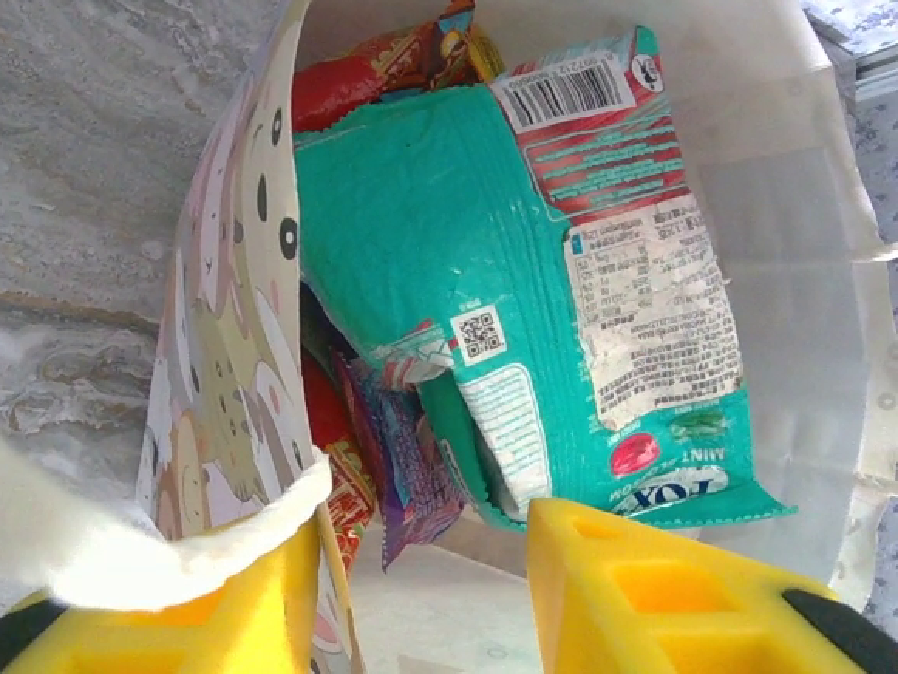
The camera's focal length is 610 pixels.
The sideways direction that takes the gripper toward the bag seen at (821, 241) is right.
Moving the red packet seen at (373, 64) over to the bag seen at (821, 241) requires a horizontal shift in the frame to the right.
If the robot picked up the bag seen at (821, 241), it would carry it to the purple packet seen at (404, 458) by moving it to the left in the frame.
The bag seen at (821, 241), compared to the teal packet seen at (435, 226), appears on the right side in the image.
